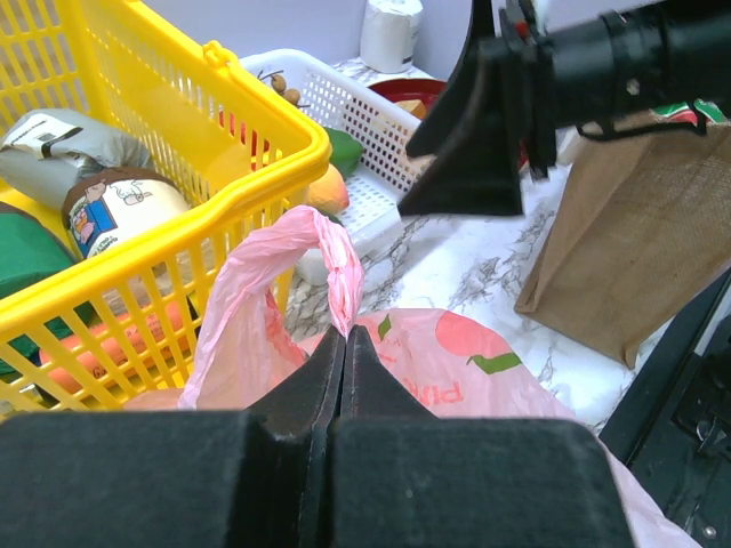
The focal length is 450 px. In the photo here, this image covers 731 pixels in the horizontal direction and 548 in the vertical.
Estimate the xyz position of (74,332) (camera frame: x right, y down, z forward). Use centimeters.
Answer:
(-16.7, 3.0, 25.1)

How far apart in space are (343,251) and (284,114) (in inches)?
8.10

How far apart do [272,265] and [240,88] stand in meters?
0.220

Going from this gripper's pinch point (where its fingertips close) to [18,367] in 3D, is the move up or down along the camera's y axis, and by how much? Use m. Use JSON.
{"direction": "down", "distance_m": 0.029}

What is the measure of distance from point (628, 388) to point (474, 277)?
20.9 cm

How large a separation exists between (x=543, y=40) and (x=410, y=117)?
36.7cm

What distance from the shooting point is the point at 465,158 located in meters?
0.256

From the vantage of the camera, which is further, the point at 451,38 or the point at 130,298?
the point at 451,38

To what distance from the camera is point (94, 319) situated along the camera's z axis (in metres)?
0.273

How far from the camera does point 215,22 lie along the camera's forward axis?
652 millimetres

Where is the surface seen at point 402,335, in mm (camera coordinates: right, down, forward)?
(27, 45, 362)

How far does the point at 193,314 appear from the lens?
1.134ft

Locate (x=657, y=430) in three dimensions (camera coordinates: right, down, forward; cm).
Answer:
(30.0, 15.7, 45.9)

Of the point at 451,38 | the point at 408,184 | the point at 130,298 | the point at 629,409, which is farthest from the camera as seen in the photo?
the point at 451,38

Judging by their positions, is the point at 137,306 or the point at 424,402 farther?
the point at 424,402

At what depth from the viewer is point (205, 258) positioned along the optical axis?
1.042 feet

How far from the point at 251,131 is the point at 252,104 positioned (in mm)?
25

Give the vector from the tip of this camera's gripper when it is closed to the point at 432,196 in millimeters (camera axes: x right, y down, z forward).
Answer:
(46, -71, 132)

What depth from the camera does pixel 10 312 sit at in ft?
0.648

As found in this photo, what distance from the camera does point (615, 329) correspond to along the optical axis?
0.482 m

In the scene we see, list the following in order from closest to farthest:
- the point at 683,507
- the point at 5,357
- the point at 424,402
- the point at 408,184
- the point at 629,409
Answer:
the point at 5,357 < the point at 424,402 < the point at 683,507 < the point at 629,409 < the point at 408,184

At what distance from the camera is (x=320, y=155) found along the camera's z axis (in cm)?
29.0

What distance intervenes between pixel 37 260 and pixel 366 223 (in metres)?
0.354

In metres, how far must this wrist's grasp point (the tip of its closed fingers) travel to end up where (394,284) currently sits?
0.389

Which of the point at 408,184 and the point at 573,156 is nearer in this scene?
the point at 573,156

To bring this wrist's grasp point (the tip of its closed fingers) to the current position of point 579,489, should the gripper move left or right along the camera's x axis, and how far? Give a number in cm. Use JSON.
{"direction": "right", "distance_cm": 2.1}

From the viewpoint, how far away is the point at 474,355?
13.64 inches
